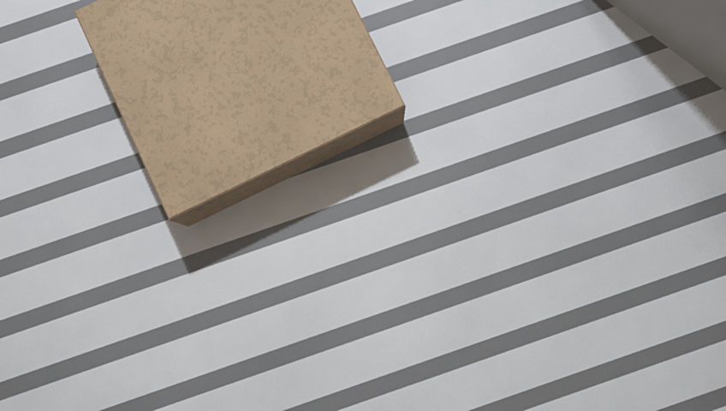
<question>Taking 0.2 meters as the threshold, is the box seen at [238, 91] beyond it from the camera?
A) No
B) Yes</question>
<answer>B)</answer>
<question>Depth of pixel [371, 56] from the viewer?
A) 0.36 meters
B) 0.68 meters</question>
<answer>A)</answer>
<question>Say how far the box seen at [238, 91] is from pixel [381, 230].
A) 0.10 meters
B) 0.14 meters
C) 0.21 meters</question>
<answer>A)</answer>
